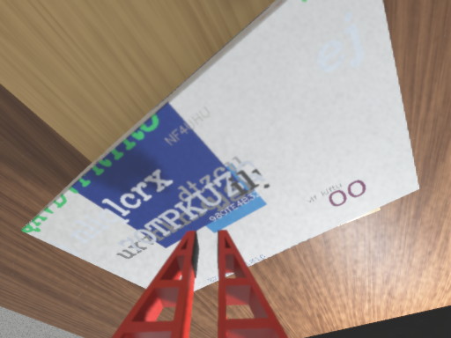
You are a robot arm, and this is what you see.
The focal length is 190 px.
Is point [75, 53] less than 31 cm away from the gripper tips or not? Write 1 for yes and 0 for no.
1
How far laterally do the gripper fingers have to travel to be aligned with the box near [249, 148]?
It comes to 2.2 cm to the right.
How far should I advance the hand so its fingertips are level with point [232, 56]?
Approx. 1.7 cm.
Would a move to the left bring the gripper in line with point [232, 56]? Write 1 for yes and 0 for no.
0
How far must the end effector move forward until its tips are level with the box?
That'd be 1.7 cm.
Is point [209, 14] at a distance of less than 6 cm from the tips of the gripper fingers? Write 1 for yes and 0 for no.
0
